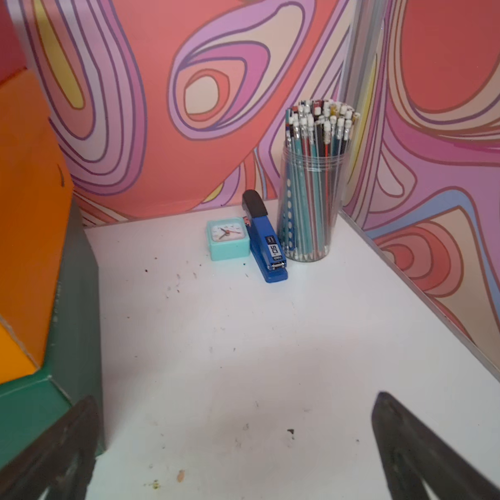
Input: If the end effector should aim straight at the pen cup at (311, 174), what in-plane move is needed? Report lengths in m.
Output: 0.086m to the right, then 0.012m up
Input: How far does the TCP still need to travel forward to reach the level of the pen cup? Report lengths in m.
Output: 0.283m
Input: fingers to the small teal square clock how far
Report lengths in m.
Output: 0.346m
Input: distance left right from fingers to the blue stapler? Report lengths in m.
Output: 0.034m to the right
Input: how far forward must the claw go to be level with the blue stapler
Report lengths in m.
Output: 0.305m
